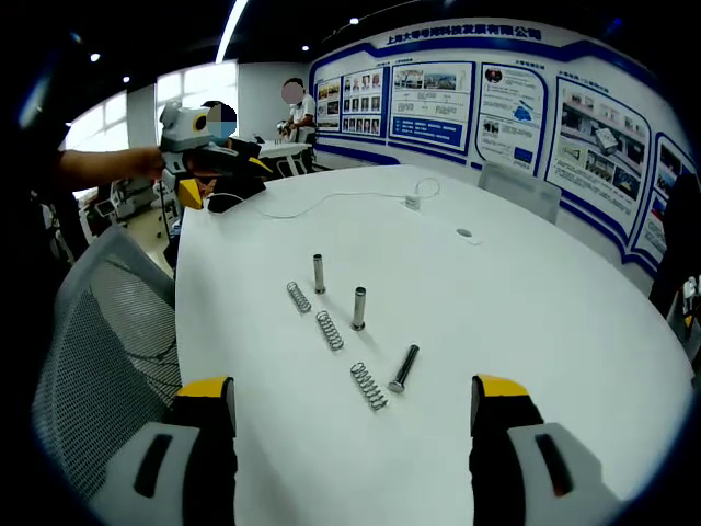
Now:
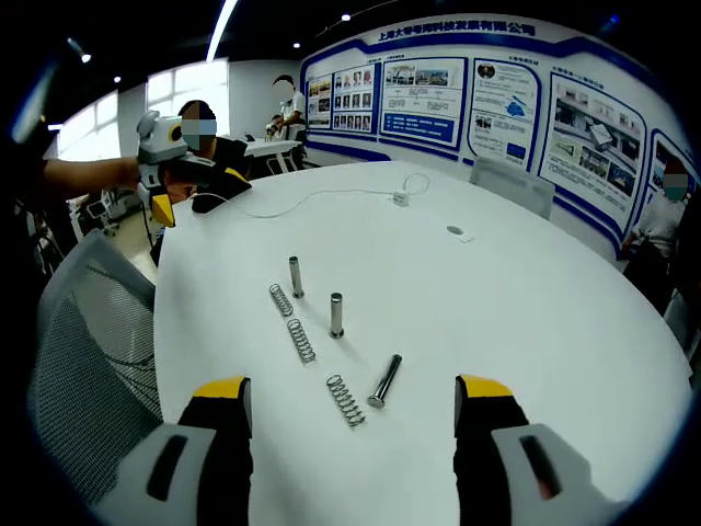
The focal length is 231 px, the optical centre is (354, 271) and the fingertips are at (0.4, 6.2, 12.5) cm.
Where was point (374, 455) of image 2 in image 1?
[394, 437]
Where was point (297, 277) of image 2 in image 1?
[320, 274]
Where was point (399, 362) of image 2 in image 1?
[416, 352]
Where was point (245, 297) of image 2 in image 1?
[264, 294]
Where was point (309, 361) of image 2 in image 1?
[338, 349]
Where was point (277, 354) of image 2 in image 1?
[298, 347]
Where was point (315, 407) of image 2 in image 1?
[339, 393]
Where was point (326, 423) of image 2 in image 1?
[349, 408]
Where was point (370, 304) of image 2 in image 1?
[388, 300]
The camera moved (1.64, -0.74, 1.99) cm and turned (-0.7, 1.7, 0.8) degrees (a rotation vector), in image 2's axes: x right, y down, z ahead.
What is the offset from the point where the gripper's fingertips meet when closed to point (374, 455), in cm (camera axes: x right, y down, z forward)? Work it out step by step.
In image 1: (394, 437)
Lens distortion: too large to triangulate
Depth ≈ 14.8 cm
Right of the camera ≈ 1.6 cm
Down from the camera ≈ 15.4 cm
Offset = (right, down, depth) − fingertips = (1.6, 15.4, 14.8) − (0.4, 6.2, 12.5) = (1.2, 9.2, 2.3) cm
Between the fingers? no
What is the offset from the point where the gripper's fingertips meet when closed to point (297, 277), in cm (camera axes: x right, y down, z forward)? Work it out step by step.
In image 1: (320, 274)
Lens distortion: small
With the camera's turn undone = (320, 274) rotated by (0.7, -1.7, -0.8) degrees = (313, 272)
Shift in x = 313 − 297 = 16 px
Pixels from centre = 313 − 354 = -41 px
Depth = (focal length × move right − pixels from centre × move ahead) ÷ shift = (231 × 1.64 − (-41) × 1.99) ÷ 16 = (378.84 − (-81.59)) ÷ 16 = 460.43 ÷ 16 = 28.8 cm
Right of the camera = (x − centre x) × depth ÷ focal length = (297 − 354) × 28.8 ÷ 231 = -7.1 cm
Down from the camera = (y − centre y) × depth ÷ focal length = (277 − 271) × 28.8 ÷ 231 = 0.7 cm
Offset = (right, down, depth) − fingertips = (-7.1, 0.7, 28.8) − (0.4, 6.2, 12.5) = (-7.5, -5.5, 16.3) cm
Between the fingers? no
